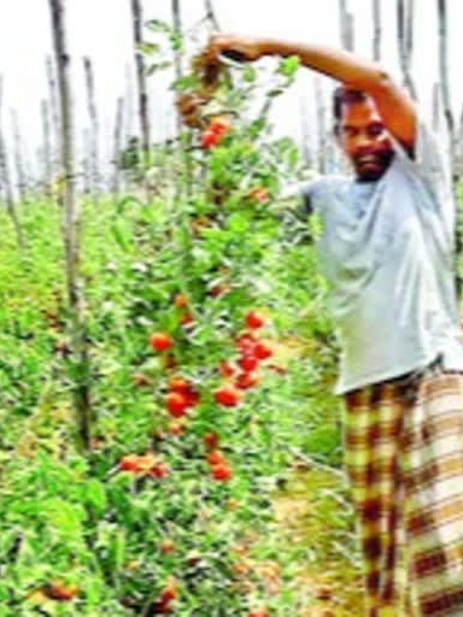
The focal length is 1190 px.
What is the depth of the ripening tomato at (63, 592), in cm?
210.2
